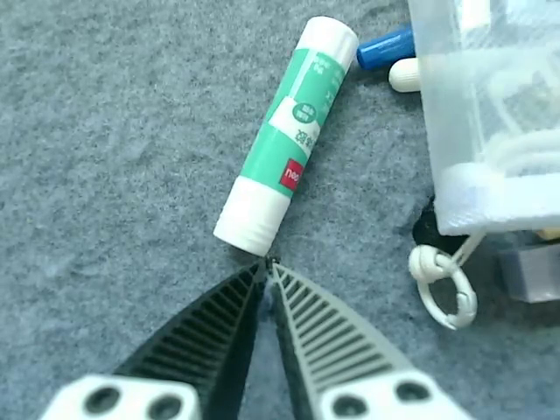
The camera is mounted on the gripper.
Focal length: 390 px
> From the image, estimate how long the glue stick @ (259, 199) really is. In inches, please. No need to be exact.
3 inches.
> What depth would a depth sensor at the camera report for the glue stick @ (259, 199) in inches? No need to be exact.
5 inches.
